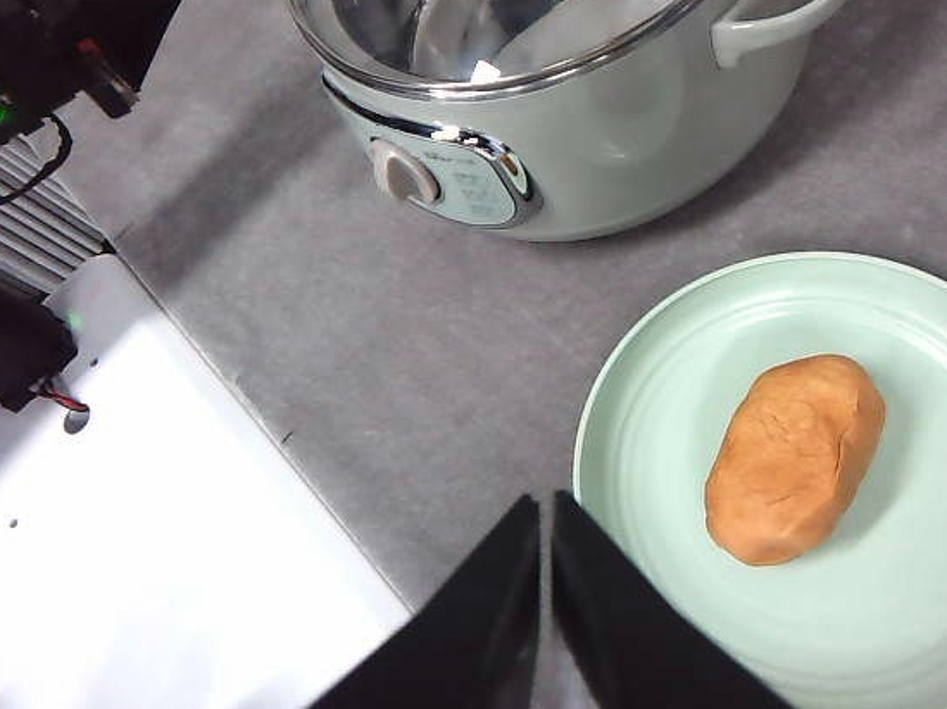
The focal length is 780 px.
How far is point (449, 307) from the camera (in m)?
0.438
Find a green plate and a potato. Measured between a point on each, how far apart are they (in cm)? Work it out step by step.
Green plate: at (944, 583), depth ≈ 30.8 cm
Potato: at (801, 439), depth ≈ 30.1 cm
Difference in the image plane ≈ 8.2 cm
Depth difference = 30.8 - 30.1 = 0.7 cm
Distance = √(difference in the image plane² + depth difference²) = √(8.2² + 0.7²) = 8.2 cm
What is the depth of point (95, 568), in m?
0.436
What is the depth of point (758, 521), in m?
0.301
